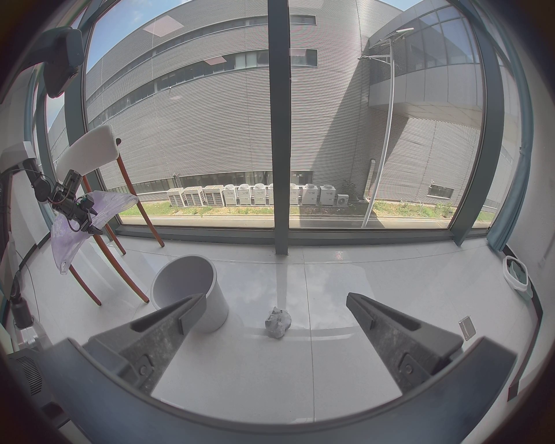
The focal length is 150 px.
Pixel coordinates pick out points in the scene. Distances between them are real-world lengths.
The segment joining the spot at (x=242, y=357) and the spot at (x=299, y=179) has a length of 79.7 centimetres.
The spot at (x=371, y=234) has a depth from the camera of 83.9 centimetres.
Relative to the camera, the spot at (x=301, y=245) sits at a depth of 85.4 centimetres.
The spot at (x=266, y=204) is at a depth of 82.1 centimetres.
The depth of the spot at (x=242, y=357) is 39.9 centimetres.
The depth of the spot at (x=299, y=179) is 75.3 centimetres.
